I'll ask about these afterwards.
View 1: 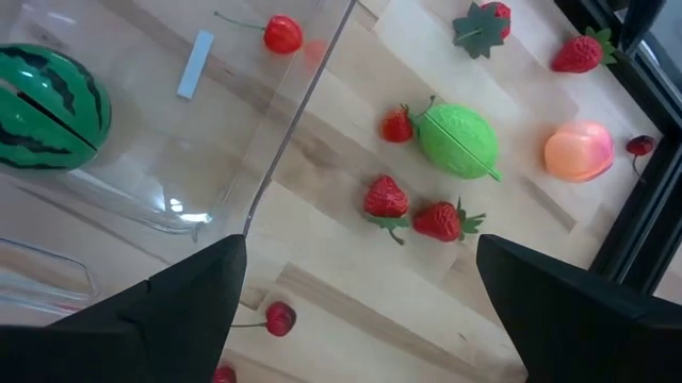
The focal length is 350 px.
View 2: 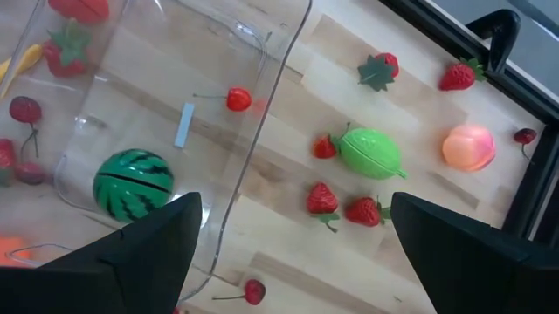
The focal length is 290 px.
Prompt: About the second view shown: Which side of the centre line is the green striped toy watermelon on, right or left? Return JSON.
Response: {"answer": "left"}

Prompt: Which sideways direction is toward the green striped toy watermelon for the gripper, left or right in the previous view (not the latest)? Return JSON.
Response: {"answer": "left"}

